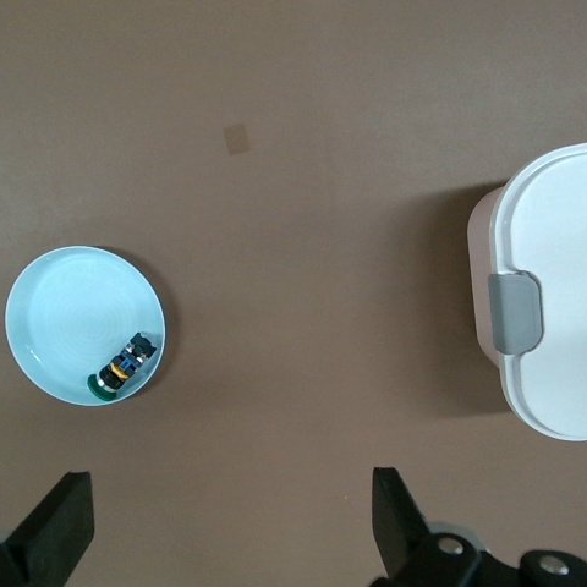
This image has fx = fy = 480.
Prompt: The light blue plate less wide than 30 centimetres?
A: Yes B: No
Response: A

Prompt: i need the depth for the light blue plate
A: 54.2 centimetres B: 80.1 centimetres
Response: A

